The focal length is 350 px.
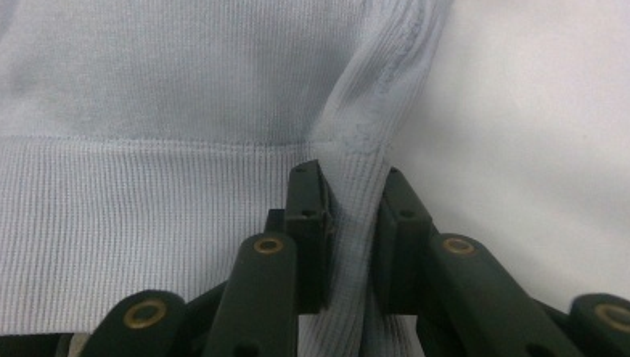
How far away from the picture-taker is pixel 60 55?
114 mm

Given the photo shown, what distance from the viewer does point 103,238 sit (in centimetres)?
10.6

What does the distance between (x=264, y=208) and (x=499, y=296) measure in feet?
0.228

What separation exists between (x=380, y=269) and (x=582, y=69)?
4.48 inches

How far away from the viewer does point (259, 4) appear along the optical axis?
4.64 inches

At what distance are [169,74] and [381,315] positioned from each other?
0.097m

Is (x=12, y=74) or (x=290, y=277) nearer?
(x=290, y=277)

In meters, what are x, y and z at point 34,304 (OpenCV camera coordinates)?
(-0.079, 0.035, 0.096)

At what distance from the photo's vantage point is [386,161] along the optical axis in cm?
9.0

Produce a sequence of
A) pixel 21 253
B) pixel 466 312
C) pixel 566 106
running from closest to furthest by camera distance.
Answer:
pixel 466 312 < pixel 21 253 < pixel 566 106

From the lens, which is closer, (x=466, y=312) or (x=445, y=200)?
(x=466, y=312)

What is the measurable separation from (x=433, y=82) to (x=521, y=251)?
68mm

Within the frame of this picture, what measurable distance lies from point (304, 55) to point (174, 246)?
7.6cm

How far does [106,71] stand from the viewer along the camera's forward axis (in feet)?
0.371

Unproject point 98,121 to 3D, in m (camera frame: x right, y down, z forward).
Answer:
(-0.073, -0.019, 0.115)

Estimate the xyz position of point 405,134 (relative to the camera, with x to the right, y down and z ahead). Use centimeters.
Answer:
(3.4, -1.6, 13.1)

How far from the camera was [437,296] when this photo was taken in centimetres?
6.9

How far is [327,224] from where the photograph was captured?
0.083m

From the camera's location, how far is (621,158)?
118mm

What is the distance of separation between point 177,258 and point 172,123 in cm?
4.5

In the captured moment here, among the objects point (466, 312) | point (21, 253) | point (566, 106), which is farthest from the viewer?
point (566, 106)

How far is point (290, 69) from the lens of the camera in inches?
4.71

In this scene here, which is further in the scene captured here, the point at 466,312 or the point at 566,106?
the point at 566,106
